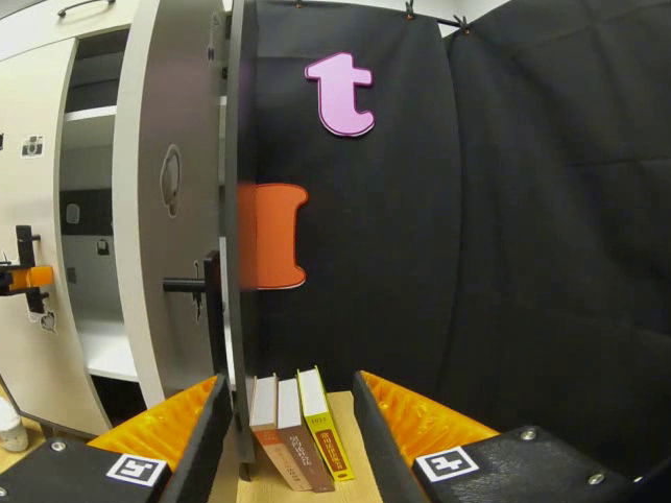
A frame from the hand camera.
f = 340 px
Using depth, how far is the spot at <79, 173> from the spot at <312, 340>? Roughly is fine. Roughly 52 cm.
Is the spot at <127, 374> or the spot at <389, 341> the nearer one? The spot at <127, 374>.
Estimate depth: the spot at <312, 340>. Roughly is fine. Roughly 58 cm.
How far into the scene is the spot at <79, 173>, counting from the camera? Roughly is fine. Roughly 41 cm.
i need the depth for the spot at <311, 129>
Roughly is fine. Roughly 53 cm.
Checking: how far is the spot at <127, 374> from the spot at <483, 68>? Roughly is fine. Roughly 90 cm.
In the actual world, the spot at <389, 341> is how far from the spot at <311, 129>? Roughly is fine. Roughly 47 cm.
